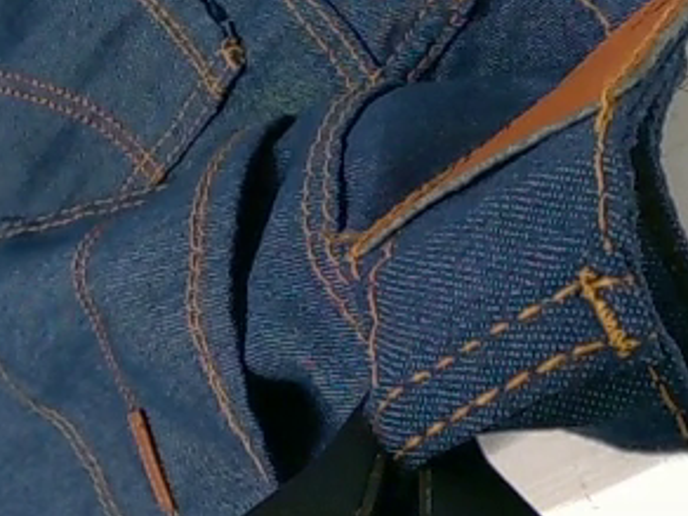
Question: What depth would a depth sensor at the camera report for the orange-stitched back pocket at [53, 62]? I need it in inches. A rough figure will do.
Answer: From where the picture was taken, the orange-stitched back pocket at [53, 62] is about 12 inches away.

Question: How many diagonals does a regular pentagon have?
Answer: Five

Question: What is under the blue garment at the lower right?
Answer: A pale, whitish surface

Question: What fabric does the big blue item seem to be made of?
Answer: It seems to be made of denim.

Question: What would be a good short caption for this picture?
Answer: Close-up of stitched blue jeans

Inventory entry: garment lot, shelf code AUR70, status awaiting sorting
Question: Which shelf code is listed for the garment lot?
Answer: AUR70

